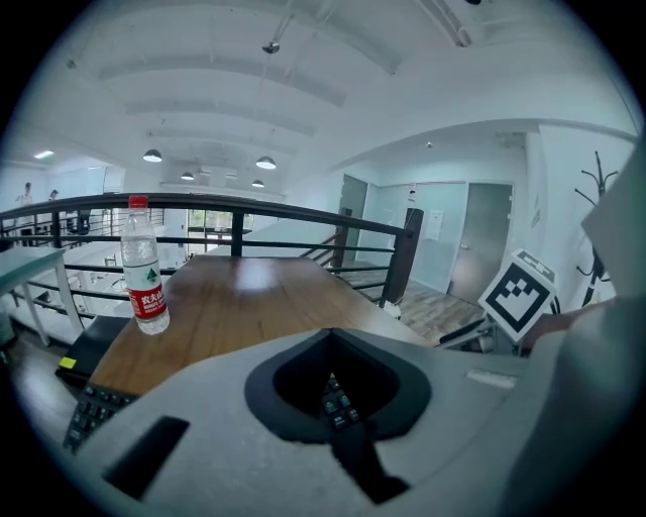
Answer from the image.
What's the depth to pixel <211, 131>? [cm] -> 291.6cm
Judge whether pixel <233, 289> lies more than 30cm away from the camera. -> Yes
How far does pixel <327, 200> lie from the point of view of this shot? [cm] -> 350.6cm
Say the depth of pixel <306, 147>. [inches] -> 159.2in
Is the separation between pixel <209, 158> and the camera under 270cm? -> No
